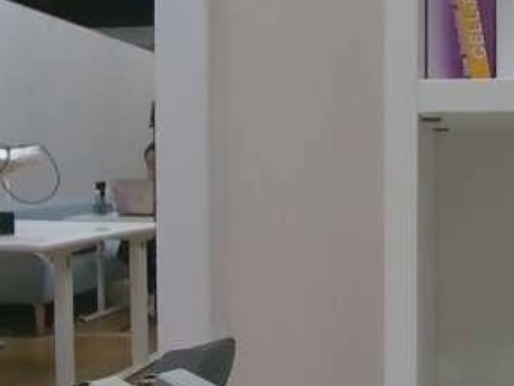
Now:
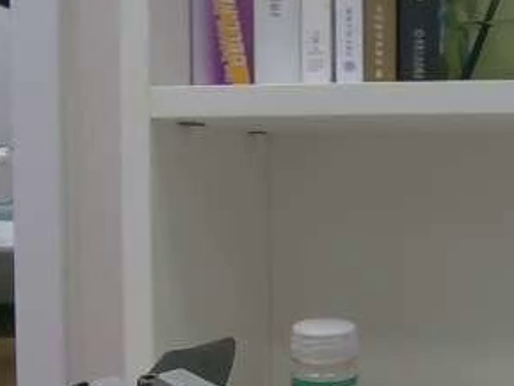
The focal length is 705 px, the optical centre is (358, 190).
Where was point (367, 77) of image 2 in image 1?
out of view
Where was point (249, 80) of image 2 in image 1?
[491, 74]
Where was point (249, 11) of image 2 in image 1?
[491, 1]
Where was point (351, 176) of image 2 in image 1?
out of view
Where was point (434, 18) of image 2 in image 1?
out of view
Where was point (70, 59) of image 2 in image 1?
[218, 53]
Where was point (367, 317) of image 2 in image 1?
out of view
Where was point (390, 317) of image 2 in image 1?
out of view
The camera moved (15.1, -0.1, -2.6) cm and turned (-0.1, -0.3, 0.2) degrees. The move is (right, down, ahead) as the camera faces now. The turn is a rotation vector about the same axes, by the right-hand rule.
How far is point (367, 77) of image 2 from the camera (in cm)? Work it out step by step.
Match in image 1: out of view, so can't triangulate
Depth by eye ~ 43.0 cm
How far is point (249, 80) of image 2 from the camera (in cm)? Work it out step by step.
Match in image 1: (491, 74)
Lens distortion: small
With the camera's turn undone = (491, 74) rotated by (0.1, 0.3, -0.2) degrees = (494, 72)
Shift in x = 494 - 249 = 245 px
Pixels from centre = 494 - 358 = 136 px
Depth = (focal length * move right - pixels from centre * move ahead) / shift = (705 * 15.1 - 136 * (-2.6)) / 245 = (10645.5 - (-353.6)) / 245 = 10999.1 / 245 = 44.9 cm
